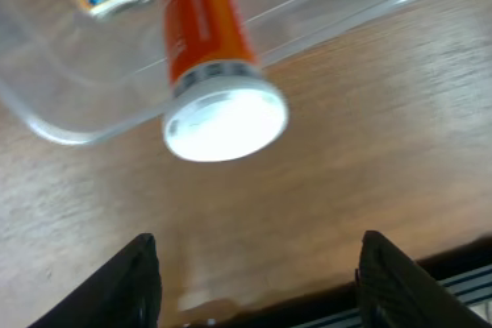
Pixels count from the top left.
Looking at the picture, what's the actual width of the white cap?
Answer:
around 1.3 in
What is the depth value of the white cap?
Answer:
around 4.5 in
